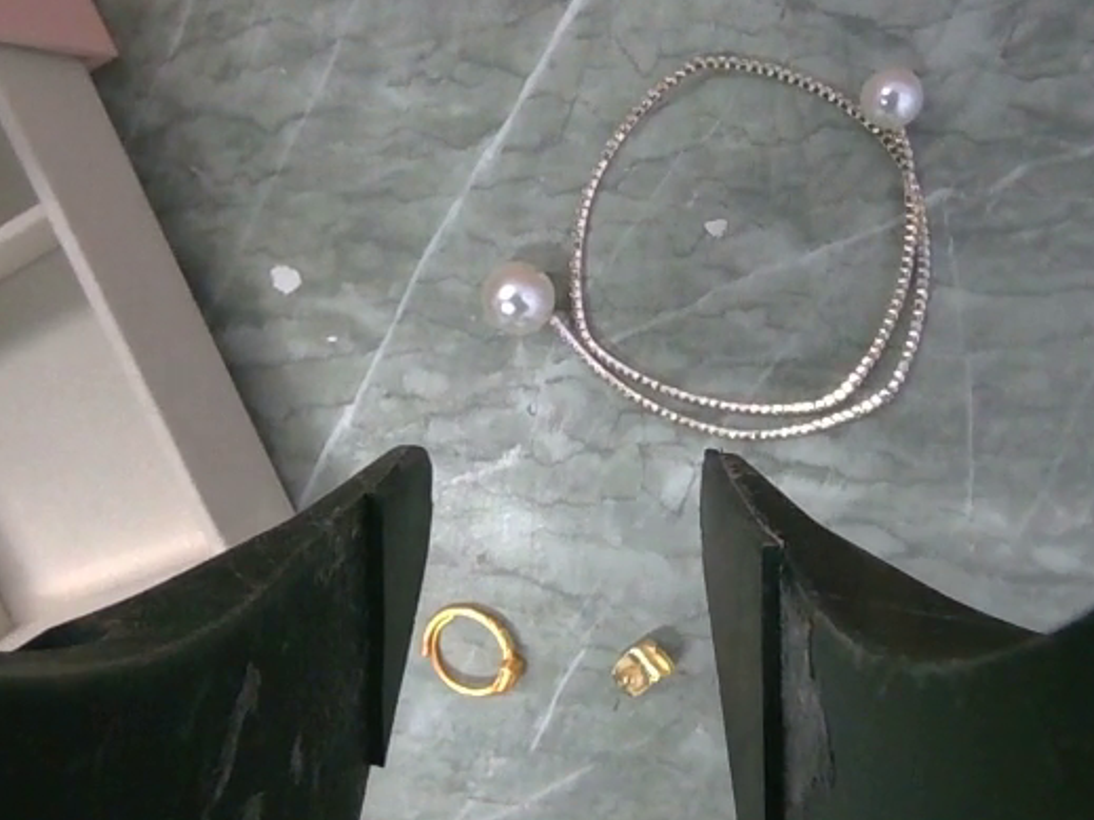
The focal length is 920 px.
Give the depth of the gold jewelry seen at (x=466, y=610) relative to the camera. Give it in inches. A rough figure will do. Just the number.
8

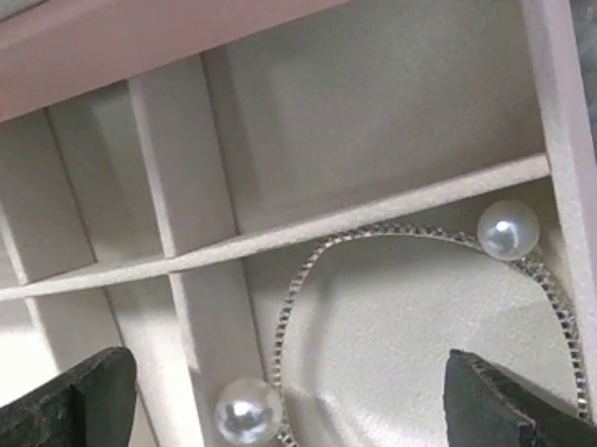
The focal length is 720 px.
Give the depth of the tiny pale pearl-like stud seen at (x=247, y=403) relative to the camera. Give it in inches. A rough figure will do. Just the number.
6

